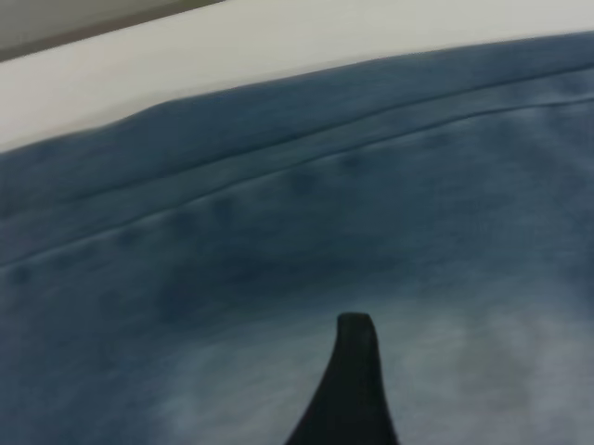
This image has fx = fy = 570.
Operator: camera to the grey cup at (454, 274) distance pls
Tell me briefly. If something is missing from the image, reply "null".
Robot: null
